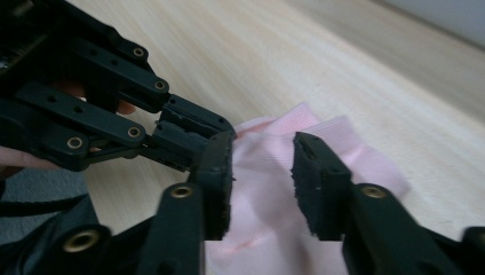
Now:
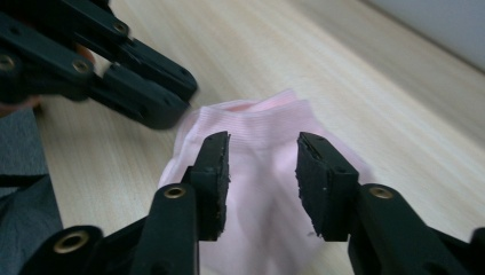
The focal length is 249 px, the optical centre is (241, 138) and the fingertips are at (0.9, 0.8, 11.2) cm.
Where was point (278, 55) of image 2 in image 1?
[292, 65]
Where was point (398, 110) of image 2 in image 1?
[420, 110]
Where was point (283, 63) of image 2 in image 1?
[297, 73]
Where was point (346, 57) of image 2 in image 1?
[360, 61]
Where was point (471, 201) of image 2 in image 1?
out of view
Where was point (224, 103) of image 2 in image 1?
[246, 123]
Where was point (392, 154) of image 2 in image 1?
[418, 156]
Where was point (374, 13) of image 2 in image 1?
[386, 11]
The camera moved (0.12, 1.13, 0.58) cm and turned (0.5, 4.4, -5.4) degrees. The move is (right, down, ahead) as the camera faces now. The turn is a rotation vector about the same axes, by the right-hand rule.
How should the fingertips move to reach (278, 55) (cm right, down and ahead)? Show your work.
Same point in image 1: (292, 65)
Lens distortion: small
Without the rotation = (292, 65) rotated by (-0.5, -4.4, 5.4) degrees = (279, 72)
Shift in y = 72 - 55 = 17 px
Pixels from centre = 72 - 138 = -66 px
Depth = (focal length × move down - pixels from centre × move ahead) / shift = (249 × 1.13 - (-66) × 0.58) / 17 = (281.37 - (-38.28)) / 17 = 319.65 / 17 = 18.8 cm
Right of the camera = (x - centre x) × depth / focal length = (278 - 241) × 18.8 / 249 = 2.8 cm
Down from the camera = (y - centre y) × depth / focal length = (55 - 138) × 18.8 / 249 = -6.3 cm
Offset = (right, down, depth) - fingertips = (2.8, -6.3, 18.8) - (0.9, 0.8, 11.2) = (1.9, -7.1, 7.6) cm
Would the fingertips close on that exact spot? no
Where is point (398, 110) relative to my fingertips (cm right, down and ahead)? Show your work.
Same point in image 1: (420, 110)
Lens distortion: small
Without the rotation = (420, 110) rotated by (-0.5, -4.4, 5.4) degrees = (394, 129)
Shift in y = 129 - 110 = 19 px
Pixels from centre = 129 - 138 = -9 px
Depth = (focal length × move down - pixels from centre × move ahead) / shift = (249 × 1.13 - (-9) × 0.58) / 19 = (281.37 - (-5.22)) / 19 = 286.59 / 19 = 15.1 cm
Right of the camera = (x - centre x) × depth / focal length = (398 - 241) × 15.1 / 249 = 9.5 cm
Down from the camera = (y - centre y) × depth / focal length = (110 - 138) × 15.1 / 249 = -1.7 cm
Offset = (right, down, depth) - fingertips = (9.5, -1.7, 15.1) - (0.9, 0.8, 11.2) = (8.6, -2.5, 3.9) cm
Would the fingertips close on that exact spot? no
